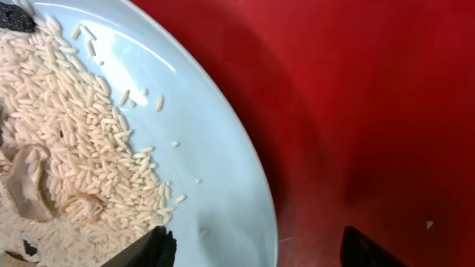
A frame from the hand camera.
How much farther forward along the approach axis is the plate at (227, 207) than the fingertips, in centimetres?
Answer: About 1.8 cm.
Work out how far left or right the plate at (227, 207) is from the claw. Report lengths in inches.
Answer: Left: 0.4 in.
